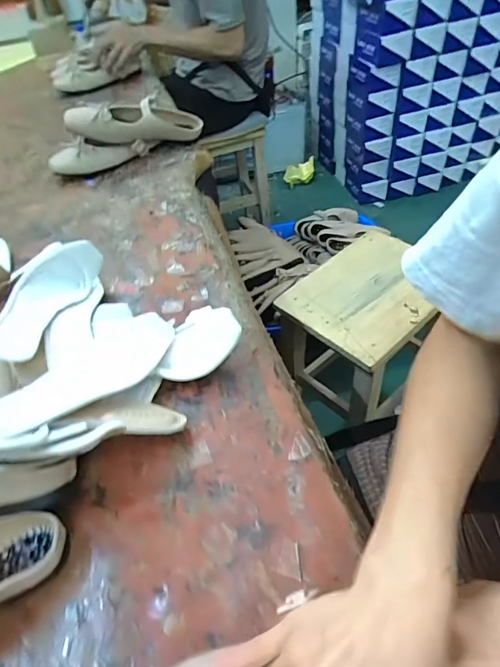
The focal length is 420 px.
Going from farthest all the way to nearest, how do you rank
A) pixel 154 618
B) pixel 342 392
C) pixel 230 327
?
pixel 342 392
pixel 230 327
pixel 154 618

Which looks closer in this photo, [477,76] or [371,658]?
[371,658]

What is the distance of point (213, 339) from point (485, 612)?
1.066ft

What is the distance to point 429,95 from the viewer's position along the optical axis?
5.307 feet

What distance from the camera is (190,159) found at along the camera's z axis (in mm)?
817

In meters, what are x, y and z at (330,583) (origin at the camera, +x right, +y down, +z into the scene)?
(0.064, 0.199, 0.335)

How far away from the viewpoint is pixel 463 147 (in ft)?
5.996

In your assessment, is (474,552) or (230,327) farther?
(230,327)

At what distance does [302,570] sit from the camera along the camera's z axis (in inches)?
13.48

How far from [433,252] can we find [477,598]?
9.00 inches

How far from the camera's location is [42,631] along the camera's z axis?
333 millimetres

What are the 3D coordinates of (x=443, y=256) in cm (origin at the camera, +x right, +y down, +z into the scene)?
(13.3, -5.3, 28.9)

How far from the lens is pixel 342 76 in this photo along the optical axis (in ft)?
6.101

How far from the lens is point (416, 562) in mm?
245

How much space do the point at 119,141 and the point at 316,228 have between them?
31.02 inches

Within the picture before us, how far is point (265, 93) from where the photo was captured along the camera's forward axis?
1.333 meters

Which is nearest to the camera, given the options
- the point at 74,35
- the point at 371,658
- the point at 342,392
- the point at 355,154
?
the point at 371,658

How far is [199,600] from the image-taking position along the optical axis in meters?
0.336

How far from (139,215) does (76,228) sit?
0.361ft

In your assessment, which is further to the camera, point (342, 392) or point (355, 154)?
point (355, 154)

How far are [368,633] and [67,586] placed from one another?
0.251m

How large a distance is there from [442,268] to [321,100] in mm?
2060

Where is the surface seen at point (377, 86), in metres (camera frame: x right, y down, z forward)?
(0.472, -0.915, 1.563)
